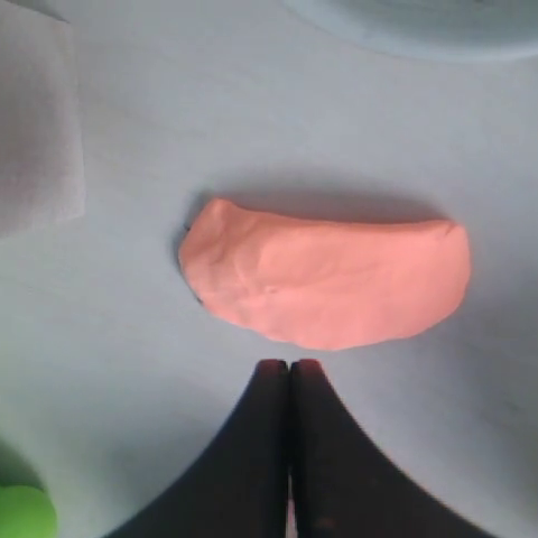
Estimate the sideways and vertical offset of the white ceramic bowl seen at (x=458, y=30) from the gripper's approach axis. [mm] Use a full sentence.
Aligning the claw with the white ceramic bowl seen at (x=458, y=30) in the tool frame takes 35 millimeters to the right and 75 millimeters up.
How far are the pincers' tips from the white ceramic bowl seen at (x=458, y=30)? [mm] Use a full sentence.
From the fingertips, the distance to the white ceramic bowl seen at (x=458, y=30) comes to 85 millimeters.
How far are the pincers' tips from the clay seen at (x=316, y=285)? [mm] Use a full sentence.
From the fingertips, the distance to the clay seen at (x=316, y=285) comes to 54 millimeters.
